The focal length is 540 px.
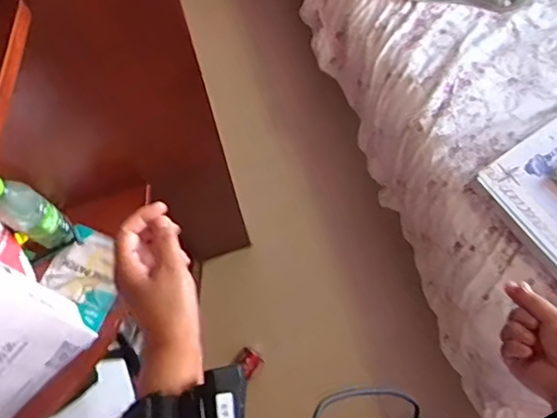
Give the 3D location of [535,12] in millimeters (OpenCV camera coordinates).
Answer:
(600, -458, 1219)

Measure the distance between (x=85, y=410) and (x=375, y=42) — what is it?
1033 millimetres

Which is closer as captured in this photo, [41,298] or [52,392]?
[41,298]

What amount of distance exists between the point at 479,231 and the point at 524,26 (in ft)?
1.67

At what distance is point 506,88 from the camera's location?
116.2 cm

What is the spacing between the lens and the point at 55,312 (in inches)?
30.36

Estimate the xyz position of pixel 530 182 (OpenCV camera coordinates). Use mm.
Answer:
(485, -52, 1023)

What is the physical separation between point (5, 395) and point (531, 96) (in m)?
1.11

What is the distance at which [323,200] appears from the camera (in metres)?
2.01

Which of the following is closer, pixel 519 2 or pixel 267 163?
pixel 519 2

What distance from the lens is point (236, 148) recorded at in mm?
1916

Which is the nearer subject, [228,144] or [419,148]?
[419,148]

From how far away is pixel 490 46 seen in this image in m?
1.17

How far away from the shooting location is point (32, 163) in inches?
34.29

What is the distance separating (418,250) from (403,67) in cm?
43.3

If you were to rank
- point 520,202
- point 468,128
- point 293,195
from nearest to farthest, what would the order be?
point 520,202 < point 468,128 < point 293,195

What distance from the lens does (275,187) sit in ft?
6.51

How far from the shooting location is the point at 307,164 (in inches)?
77.33

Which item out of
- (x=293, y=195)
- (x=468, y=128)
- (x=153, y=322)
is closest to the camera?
(x=153, y=322)

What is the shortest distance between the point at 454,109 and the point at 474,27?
238 mm

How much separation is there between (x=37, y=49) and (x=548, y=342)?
2.528ft

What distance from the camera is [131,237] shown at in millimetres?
481

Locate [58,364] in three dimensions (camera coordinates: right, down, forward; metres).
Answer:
(-0.317, 0.223, 0.791)
